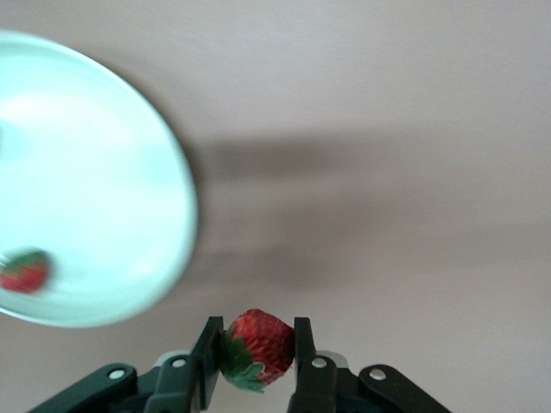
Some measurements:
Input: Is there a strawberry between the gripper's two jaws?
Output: Yes, there is.
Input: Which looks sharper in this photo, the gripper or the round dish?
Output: The gripper looks sharper, while the round dish is blurry.
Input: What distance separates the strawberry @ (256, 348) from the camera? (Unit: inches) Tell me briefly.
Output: Approximately 5.3 inches.
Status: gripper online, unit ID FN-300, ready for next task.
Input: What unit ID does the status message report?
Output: The status message reports unit ID FN-300.
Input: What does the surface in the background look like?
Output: It is a plain, pale greyish-beige surface with no pattern.
